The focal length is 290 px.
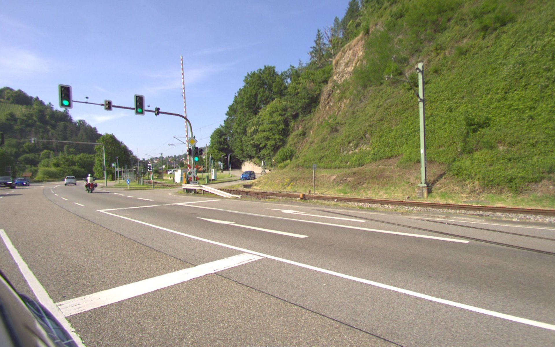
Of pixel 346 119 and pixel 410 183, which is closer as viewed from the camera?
pixel 410 183

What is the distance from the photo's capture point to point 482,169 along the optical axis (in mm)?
16267

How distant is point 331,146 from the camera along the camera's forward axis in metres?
31.7

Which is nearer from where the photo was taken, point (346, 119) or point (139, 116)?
point (139, 116)

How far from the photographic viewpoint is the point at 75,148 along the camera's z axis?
38.6 metres

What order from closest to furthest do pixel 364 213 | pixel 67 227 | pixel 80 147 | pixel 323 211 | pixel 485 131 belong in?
pixel 67 227
pixel 364 213
pixel 323 211
pixel 485 131
pixel 80 147

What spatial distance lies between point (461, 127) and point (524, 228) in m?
14.1

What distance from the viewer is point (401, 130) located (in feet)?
81.3

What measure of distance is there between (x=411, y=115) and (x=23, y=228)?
26807mm

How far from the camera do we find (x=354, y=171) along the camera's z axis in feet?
84.8

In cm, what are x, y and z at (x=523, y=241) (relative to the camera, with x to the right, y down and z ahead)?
(576, 154, 663)

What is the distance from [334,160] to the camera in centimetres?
2974

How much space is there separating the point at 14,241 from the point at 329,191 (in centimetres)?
1978

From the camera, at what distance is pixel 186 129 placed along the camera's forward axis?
24.5 m

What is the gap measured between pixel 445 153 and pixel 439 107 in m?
5.59

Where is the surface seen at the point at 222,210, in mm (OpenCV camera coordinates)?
(-2503, 1832, 14228)

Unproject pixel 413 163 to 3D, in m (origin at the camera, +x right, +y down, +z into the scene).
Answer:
(10.09, -0.62, 20.74)

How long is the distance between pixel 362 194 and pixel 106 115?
18.1 metres

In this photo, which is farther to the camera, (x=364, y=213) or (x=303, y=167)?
(x=303, y=167)

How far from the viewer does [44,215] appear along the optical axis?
13938mm

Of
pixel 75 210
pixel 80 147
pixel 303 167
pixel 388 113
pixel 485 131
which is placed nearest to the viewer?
pixel 75 210

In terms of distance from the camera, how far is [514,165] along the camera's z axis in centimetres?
1537

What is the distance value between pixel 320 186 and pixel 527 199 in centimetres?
1427
